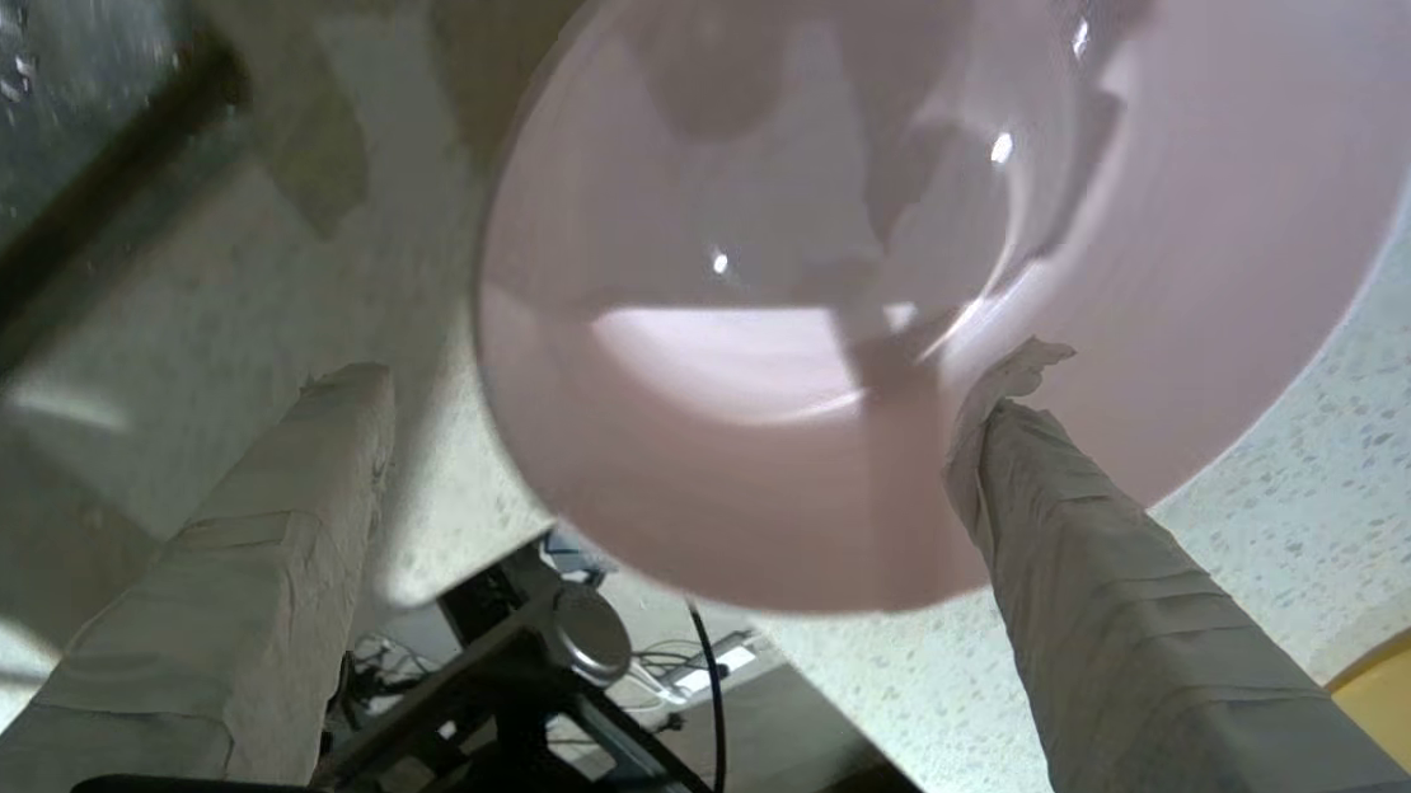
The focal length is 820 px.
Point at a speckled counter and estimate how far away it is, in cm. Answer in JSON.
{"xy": [1247, 535], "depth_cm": 21.4}
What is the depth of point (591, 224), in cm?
13.9
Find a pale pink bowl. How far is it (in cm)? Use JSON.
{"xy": [866, 292], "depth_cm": 15.5}
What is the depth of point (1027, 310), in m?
0.152
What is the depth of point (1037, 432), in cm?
12.0
